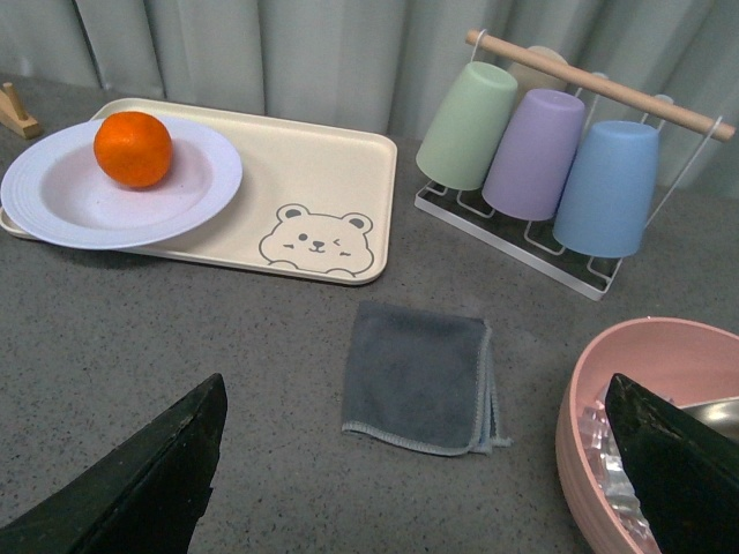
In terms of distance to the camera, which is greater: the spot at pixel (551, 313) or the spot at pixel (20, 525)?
the spot at pixel (551, 313)

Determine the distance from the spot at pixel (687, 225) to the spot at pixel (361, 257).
17.5 inches

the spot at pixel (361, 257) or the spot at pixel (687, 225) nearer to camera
the spot at pixel (361, 257)

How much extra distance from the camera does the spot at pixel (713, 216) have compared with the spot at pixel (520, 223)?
3.3 inches

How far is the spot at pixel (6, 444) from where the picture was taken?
12.3 inches

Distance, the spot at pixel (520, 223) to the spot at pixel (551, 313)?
5.0 inches

